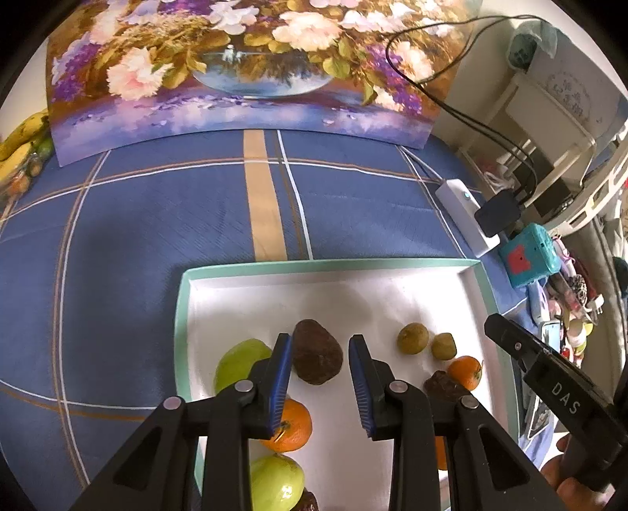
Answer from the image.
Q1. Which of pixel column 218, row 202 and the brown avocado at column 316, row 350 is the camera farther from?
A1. pixel column 218, row 202

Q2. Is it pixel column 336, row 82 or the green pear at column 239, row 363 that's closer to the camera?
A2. green pear at column 239, row 363

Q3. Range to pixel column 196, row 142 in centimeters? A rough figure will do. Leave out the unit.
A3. 23

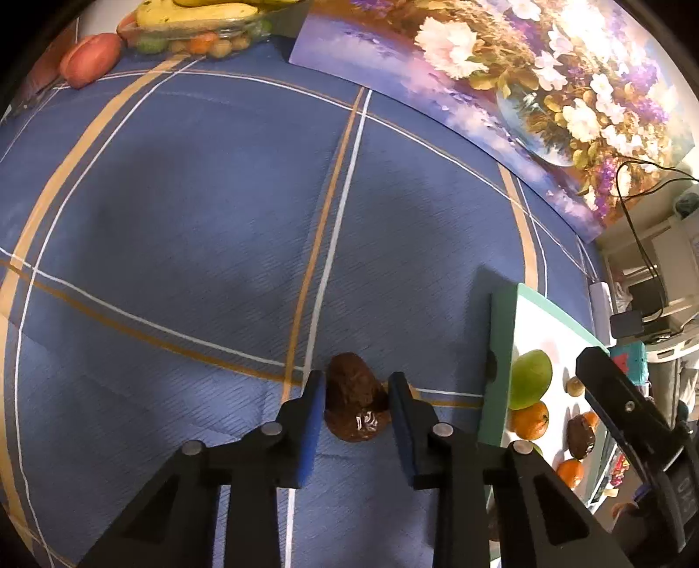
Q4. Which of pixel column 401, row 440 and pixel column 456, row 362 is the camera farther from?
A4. pixel column 456, row 362

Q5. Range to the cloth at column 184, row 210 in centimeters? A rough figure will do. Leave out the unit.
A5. 13

